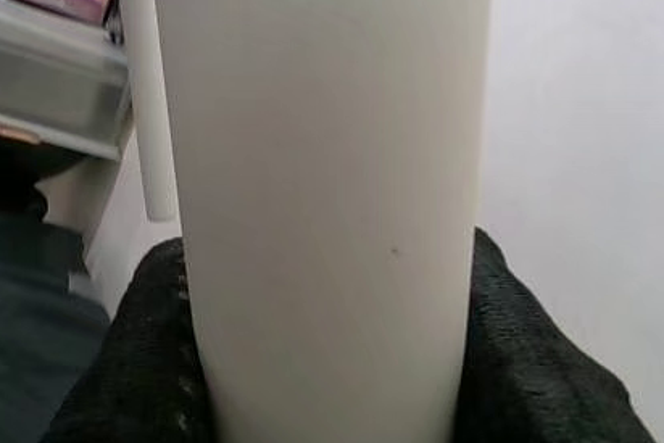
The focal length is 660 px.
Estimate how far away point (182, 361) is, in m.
0.065
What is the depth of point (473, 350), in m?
0.067
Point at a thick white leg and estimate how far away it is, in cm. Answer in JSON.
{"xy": [321, 173], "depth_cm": 5.6}
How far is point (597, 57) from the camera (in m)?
0.303
